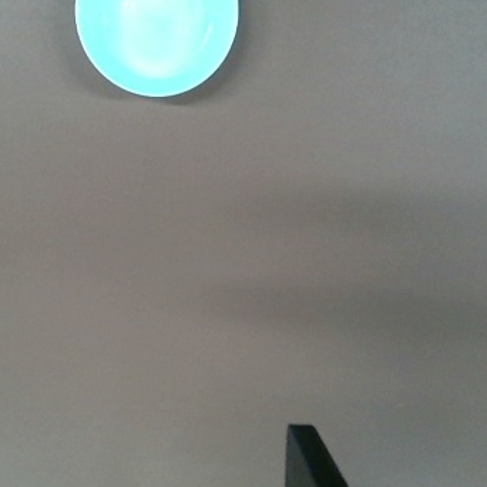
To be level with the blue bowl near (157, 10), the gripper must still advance 0.30 m.
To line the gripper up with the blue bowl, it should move 0.01 m to the right and 0.21 m up.
